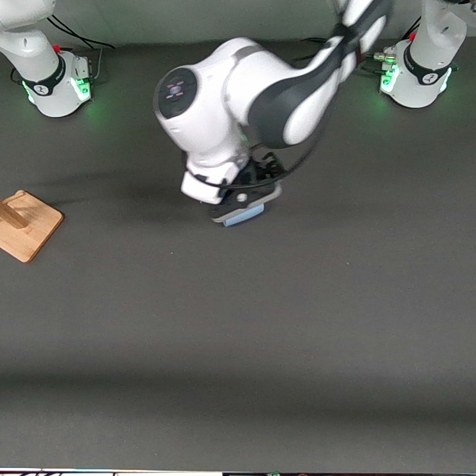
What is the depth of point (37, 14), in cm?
97.1
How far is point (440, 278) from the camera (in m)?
1.050
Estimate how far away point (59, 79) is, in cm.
116.7
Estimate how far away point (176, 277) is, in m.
1.085
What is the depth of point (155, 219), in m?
1.143
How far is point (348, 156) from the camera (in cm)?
118.3
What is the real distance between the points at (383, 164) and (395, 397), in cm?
59.3
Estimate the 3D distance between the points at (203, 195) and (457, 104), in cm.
94.4
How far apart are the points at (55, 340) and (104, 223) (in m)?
0.319
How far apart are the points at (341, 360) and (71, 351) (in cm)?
63.6
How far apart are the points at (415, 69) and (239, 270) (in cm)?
69.2
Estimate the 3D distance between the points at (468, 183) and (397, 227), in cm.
23.5
